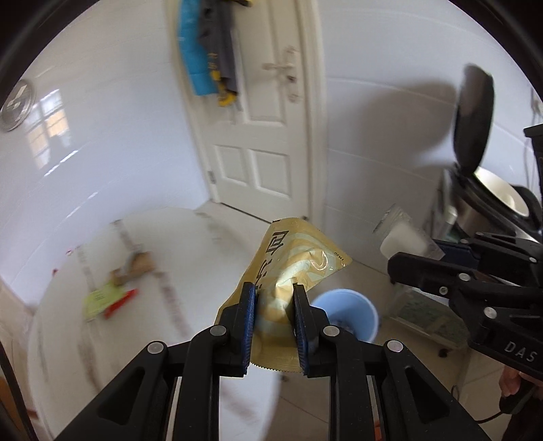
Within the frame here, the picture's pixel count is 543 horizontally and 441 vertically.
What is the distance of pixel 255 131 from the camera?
3.303 ft

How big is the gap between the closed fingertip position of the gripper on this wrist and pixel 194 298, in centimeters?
18.2

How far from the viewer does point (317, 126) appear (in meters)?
0.788

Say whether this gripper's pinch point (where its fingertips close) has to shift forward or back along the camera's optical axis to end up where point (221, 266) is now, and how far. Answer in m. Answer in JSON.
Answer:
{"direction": "forward", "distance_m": 0.176}

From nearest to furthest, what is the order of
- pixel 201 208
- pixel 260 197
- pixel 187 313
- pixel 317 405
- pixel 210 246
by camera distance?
1. pixel 187 313
2. pixel 210 246
3. pixel 317 405
4. pixel 260 197
5. pixel 201 208

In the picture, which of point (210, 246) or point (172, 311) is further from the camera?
point (210, 246)

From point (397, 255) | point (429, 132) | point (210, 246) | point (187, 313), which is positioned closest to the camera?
point (397, 255)

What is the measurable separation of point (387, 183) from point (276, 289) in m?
0.831

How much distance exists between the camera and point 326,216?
3.601ft

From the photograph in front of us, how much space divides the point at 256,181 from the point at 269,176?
12.5 cm

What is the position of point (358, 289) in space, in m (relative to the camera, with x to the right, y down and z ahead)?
(0.418, 0.273, 1.018)

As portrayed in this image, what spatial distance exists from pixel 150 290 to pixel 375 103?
81.8 centimetres

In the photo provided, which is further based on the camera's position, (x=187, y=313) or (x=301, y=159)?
(x=301, y=159)

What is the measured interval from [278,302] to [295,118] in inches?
35.54

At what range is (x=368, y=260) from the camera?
1098 millimetres

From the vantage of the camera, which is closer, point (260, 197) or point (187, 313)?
point (187, 313)

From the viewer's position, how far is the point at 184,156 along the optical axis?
4.474 ft

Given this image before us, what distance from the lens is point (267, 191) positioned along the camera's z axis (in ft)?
4.111

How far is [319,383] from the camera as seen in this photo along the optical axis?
71.0cm

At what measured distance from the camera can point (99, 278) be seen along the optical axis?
31.1 centimetres

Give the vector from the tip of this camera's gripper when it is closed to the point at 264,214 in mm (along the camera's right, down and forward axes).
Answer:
(-73, -174, 1286)

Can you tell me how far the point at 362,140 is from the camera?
0.721 metres

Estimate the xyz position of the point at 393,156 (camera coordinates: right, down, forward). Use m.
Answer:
(0.437, -0.294, 0.681)

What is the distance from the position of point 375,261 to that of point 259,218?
0.797 meters

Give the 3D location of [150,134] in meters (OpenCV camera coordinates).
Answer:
(-0.774, -0.629, 1.080)

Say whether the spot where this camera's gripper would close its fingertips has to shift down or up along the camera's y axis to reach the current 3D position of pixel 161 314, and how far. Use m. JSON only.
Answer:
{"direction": "down", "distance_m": 0.072}

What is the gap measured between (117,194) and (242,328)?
4.494 ft
